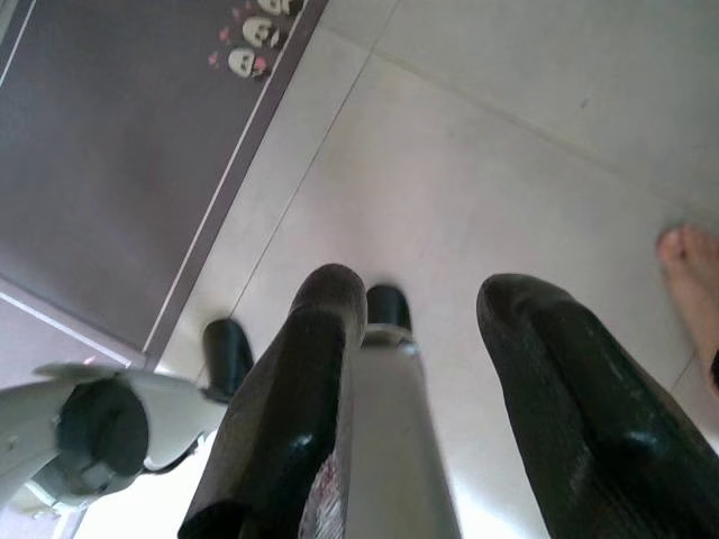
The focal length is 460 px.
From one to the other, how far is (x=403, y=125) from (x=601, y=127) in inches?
10.21

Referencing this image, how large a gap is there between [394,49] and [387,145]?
13.4 centimetres

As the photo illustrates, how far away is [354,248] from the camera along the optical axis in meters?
0.642

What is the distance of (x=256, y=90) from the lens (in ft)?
2.141

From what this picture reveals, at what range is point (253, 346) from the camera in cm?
65.8

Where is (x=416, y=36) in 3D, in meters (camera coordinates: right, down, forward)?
(0.080, -0.312, 0.626)

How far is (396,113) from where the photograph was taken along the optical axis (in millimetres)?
629

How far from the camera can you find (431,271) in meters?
0.628

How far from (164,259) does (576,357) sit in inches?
26.78

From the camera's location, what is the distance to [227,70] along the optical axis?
65.8 centimetres

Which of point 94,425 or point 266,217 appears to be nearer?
point 94,425

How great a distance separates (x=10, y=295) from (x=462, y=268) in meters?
0.675

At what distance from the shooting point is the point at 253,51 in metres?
0.654

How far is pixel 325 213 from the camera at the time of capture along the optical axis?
646 millimetres

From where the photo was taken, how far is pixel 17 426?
0.280m

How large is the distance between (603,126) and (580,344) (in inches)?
24.81

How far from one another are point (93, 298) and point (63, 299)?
0.049 meters

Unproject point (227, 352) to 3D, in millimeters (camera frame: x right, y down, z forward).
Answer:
(-187, 129, 645)

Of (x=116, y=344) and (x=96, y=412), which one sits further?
(x=116, y=344)

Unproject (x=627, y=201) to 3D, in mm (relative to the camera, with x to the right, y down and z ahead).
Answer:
(356, -80, 597)

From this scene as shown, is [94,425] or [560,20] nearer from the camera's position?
[94,425]
